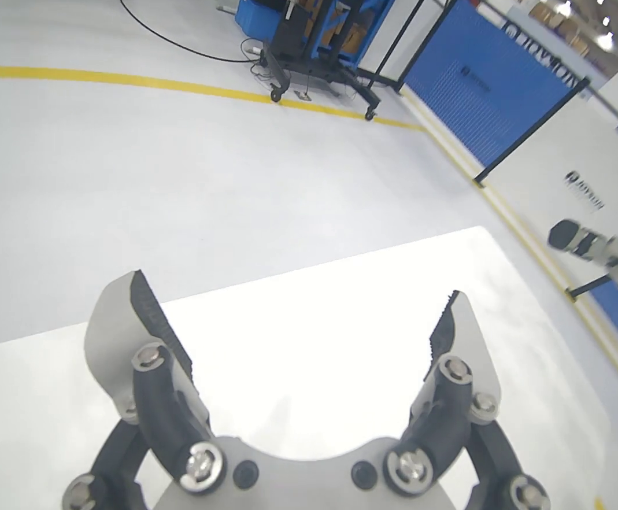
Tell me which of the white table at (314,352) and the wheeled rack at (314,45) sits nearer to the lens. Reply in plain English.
the white table
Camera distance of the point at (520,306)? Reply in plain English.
It's about 0.6 meters away.
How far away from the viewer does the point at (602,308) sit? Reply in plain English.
Looks like 2.3 meters.
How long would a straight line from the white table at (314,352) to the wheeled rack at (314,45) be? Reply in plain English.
Just about 2.5 meters.
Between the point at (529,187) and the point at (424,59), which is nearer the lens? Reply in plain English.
The point at (529,187) is closer.
